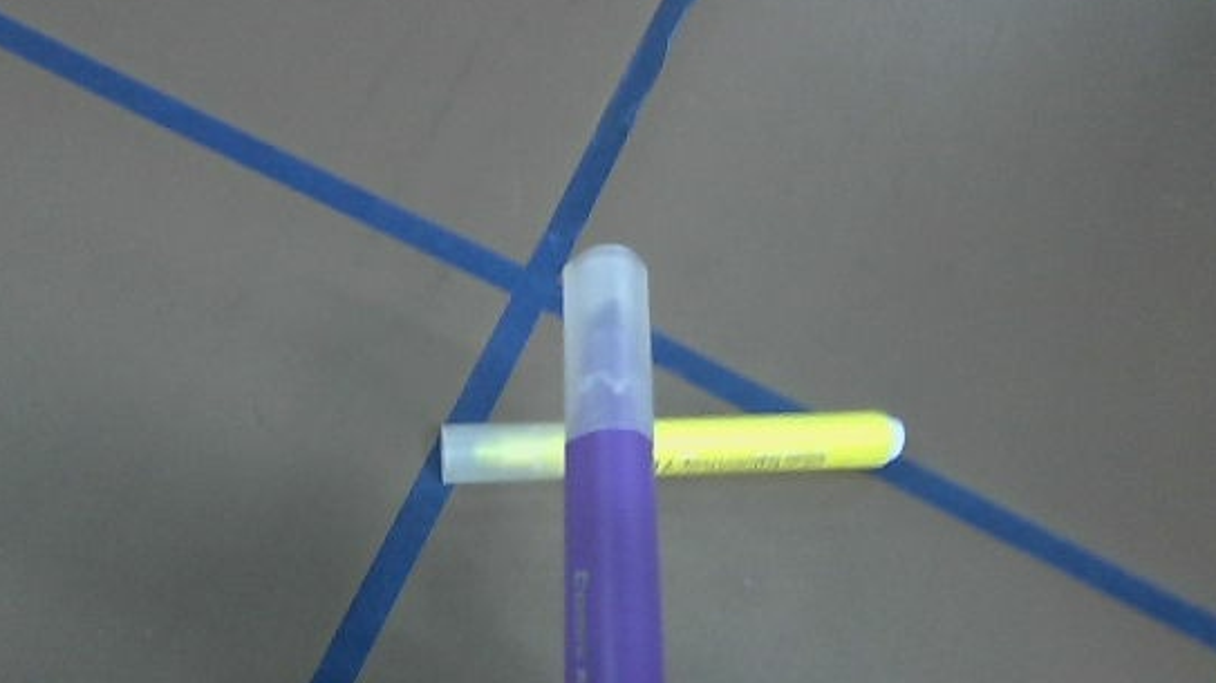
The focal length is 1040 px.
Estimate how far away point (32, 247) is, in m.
0.298
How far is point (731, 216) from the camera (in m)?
0.339
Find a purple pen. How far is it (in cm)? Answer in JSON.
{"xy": [610, 502], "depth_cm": 16.6}
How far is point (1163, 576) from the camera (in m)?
0.325
